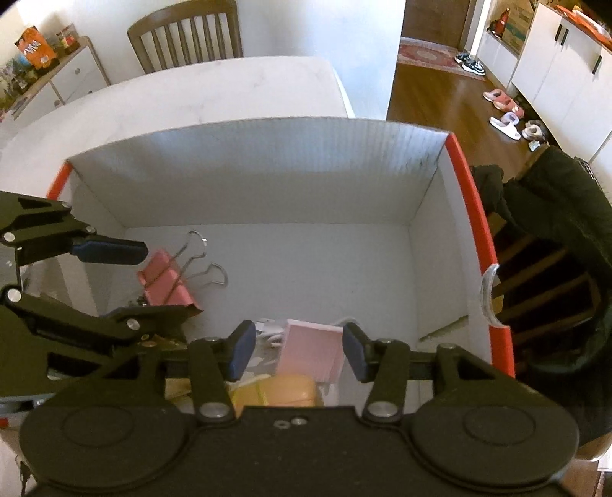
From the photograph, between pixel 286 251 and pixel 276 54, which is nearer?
pixel 286 251

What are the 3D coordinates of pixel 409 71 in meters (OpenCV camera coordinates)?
(0.803, -1.388, 1.630)

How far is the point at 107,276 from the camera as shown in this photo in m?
0.217

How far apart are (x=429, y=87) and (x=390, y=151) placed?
1.978 metres

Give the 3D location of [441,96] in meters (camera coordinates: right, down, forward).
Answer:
(0.950, -1.110, 1.504)

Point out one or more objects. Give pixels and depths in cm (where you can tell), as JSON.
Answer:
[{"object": "dark-draped chair", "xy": [554, 229]}, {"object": "pink block", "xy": [312, 355], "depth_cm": 17.3}, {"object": "pink binder clip", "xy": [168, 283], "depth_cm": 17.7}, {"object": "wooden chair", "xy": [187, 36], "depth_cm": 78.8}]

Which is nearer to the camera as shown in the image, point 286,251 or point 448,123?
point 286,251

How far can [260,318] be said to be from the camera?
20.6cm

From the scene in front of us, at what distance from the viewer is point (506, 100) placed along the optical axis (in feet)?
4.607

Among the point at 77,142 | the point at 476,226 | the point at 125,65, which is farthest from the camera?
the point at 125,65

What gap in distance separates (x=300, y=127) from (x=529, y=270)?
451 millimetres

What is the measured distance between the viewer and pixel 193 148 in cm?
16.4

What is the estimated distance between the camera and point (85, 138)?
1.104ft

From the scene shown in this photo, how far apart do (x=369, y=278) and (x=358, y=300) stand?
0.80 inches

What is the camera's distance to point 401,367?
0.080 metres

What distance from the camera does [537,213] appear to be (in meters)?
0.306

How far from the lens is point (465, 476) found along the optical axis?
0.100ft

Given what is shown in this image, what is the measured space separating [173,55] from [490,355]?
4.240 feet
